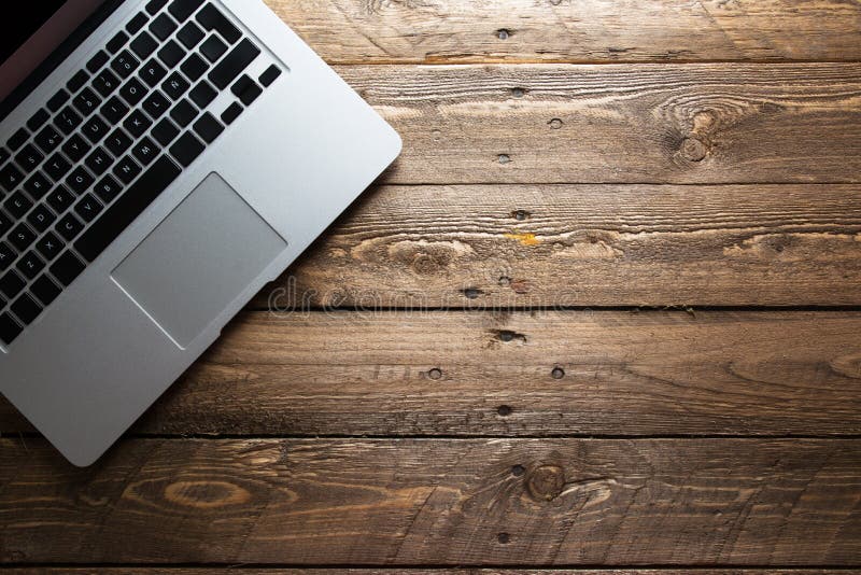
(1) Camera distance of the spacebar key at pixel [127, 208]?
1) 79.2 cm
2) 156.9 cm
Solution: 1
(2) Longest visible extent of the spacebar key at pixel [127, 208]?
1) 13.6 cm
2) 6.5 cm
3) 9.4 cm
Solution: 3
